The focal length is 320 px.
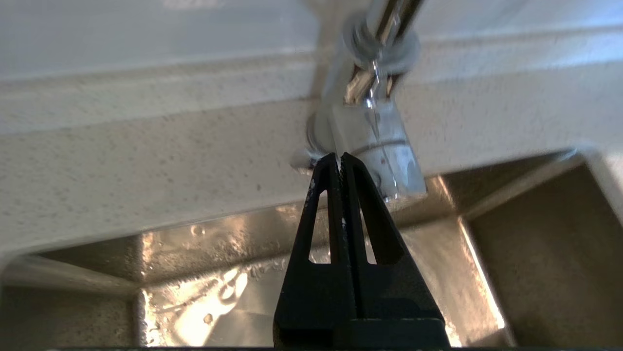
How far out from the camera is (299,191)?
269 mm

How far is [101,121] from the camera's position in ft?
0.862

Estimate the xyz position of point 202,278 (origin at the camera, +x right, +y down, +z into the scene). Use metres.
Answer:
(-0.148, 0.133, 0.441)

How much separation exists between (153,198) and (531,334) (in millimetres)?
491

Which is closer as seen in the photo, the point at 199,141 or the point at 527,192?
the point at 199,141

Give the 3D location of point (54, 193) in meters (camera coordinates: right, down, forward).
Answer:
(-0.194, 0.008, 0.242)

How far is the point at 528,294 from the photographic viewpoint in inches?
16.20

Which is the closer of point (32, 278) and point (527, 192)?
point (32, 278)

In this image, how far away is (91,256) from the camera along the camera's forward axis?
0.891 feet

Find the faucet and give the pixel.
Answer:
(375, 141)

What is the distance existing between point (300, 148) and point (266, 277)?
0.807 ft

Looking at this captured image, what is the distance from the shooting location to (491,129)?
12.87 inches

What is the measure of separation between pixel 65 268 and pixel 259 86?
0.232 metres

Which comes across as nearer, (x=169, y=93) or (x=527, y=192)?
(x=169, y=93)

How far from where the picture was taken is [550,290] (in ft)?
1.243

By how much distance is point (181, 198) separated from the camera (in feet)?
0.839

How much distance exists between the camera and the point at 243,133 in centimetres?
28.3

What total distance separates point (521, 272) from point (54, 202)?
518 mm
